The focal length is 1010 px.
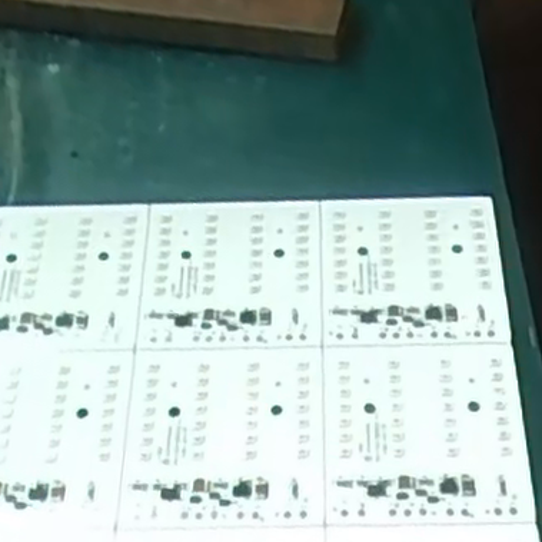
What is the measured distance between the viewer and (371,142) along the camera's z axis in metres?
0.354

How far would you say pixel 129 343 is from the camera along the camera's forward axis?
0.311 metres

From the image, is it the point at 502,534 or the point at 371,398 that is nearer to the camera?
the point at 502,534

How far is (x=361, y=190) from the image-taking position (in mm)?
340

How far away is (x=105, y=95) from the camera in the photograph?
1.243ft

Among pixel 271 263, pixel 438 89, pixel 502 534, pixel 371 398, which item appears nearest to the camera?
pixel 502 534

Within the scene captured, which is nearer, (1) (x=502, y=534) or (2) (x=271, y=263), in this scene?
(1) (x=502, y=534)

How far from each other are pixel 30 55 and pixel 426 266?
18.0 cm

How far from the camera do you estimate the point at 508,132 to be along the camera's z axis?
39.83 inches

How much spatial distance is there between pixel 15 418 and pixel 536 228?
81.4 cm

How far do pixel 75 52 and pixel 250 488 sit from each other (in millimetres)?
198

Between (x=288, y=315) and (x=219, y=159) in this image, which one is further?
(x=219, y=159)

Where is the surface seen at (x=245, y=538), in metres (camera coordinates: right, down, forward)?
(-0.007, 0.072, 0.272)

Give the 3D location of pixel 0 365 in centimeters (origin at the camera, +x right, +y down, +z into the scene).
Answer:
(-8.2, 2.9, 30.9)

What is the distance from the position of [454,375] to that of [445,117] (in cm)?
10.3

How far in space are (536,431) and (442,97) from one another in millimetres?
132

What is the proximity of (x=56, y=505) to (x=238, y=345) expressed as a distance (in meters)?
0.071

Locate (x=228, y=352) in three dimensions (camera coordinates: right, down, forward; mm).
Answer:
(-13, 25, 306)

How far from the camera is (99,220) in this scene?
338mm

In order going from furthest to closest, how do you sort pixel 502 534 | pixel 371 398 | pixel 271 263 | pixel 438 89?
1. pixel 438 89
2. pixel 271 263
3. pixel 371 398
4. pixel 502 534

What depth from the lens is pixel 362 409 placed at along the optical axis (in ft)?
0.960

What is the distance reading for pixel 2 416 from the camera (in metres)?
0.298

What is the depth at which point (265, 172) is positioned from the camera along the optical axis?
13.58 inches
